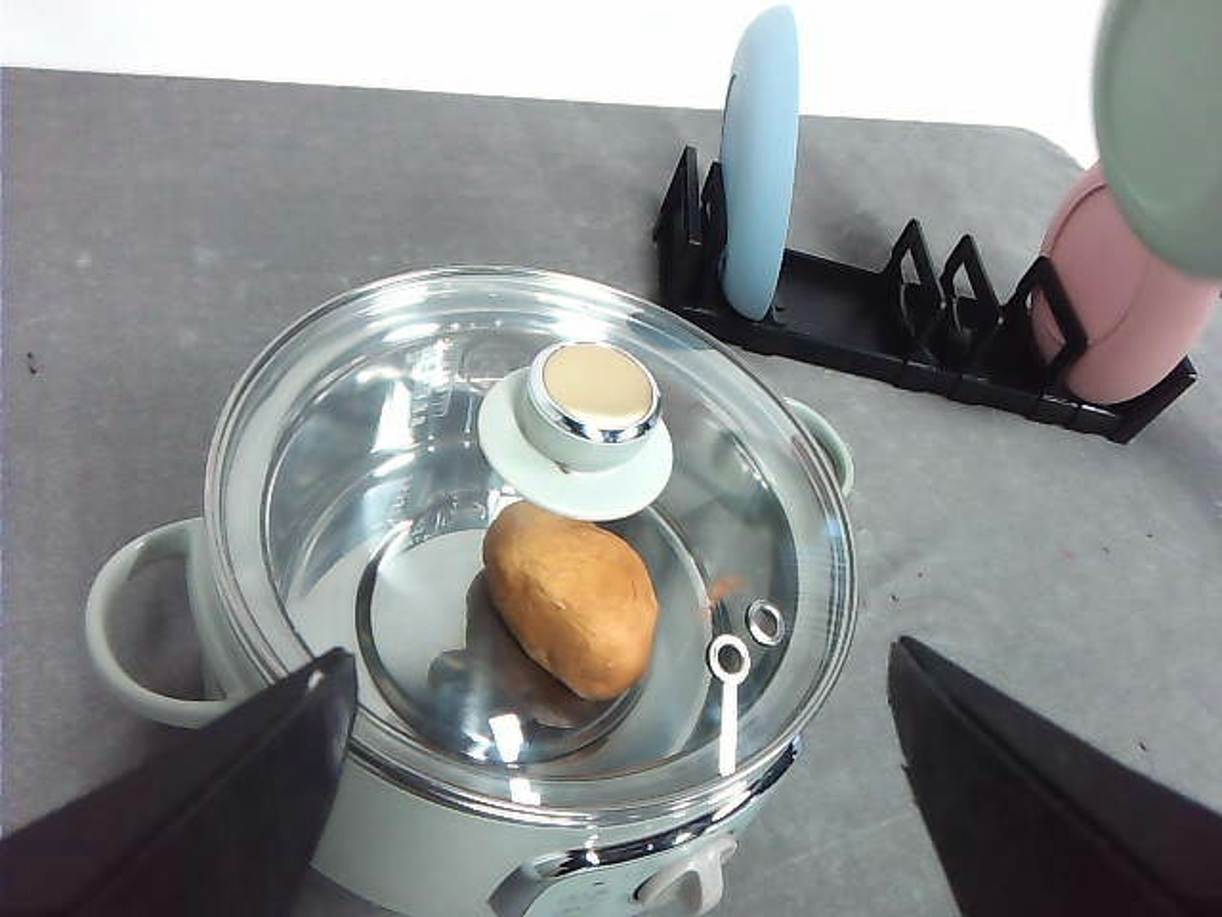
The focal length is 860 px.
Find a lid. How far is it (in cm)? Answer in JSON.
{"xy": [354, 491], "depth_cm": 37.9}
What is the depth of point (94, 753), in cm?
35.4
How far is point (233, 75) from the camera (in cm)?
67.2
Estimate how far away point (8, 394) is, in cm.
44.5
